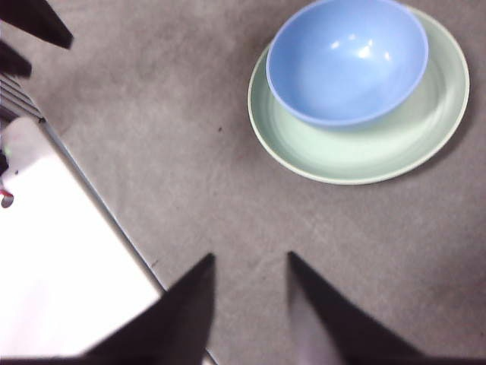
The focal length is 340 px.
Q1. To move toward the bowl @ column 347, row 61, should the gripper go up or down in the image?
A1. up

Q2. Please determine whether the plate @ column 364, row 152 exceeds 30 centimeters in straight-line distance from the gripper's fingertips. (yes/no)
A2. No.

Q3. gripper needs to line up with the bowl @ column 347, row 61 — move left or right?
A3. right

